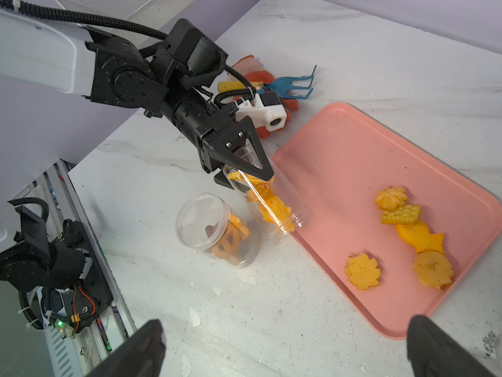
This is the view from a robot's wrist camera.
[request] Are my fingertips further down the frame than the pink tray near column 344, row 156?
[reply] yes
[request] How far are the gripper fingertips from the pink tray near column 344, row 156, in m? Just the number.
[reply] 0.35
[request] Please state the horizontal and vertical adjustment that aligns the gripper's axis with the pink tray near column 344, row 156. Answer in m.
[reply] right: 0.10, down: 0.06
